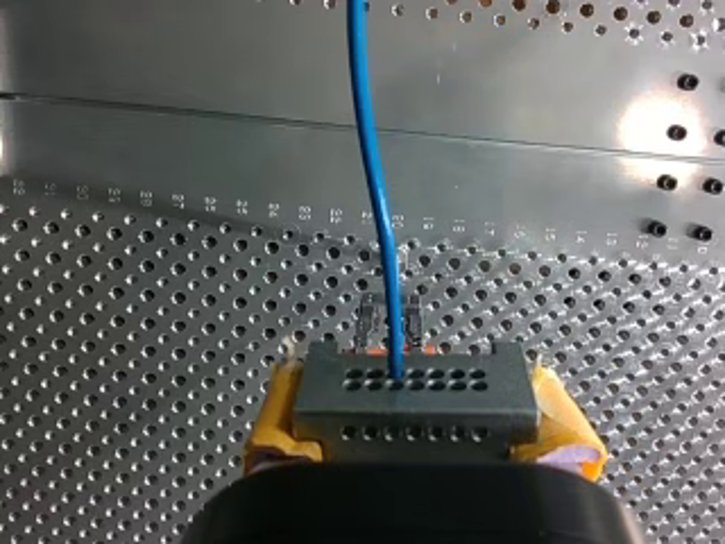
Q1. The point at (712,103) and the point at (649,436): which of them is farther from the lens?
A1. the point at (649,436)

Q2. What is the Euclidean distance between the point at (649,436) and the point at (427,78) in metres?
A2. roughly 0.293 m

Q3. How far off is the point at (32,323) from the point at (712,103) in metres?
A3. roughly 0.459 m

Q4. Checking: how far is the point at (427,78) from my camera right now in metres?
A4. roughly 0.415 m

